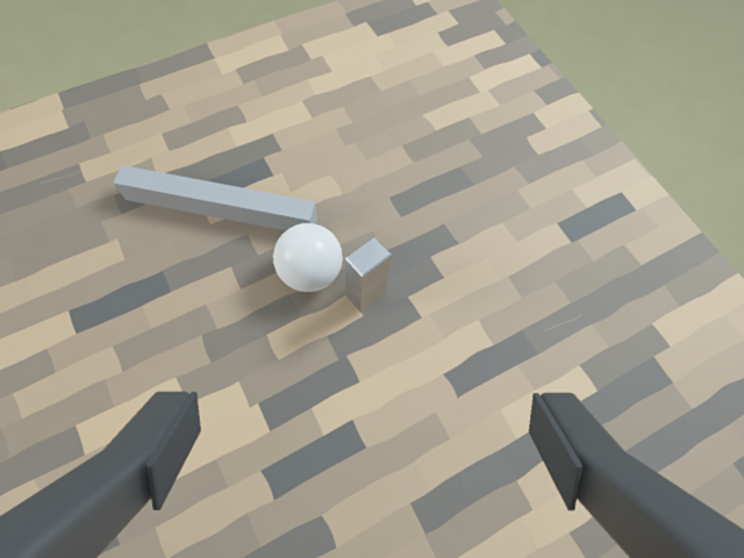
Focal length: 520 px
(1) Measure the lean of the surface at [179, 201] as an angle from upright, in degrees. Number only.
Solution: 1
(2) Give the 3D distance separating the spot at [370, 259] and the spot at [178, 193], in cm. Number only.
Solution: 14
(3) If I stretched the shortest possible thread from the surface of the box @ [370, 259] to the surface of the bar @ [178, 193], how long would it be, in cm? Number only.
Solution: 5
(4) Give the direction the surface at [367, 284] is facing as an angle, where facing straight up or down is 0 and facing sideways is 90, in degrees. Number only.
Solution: 90
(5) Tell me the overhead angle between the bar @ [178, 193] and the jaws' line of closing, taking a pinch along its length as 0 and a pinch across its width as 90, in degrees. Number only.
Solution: 11
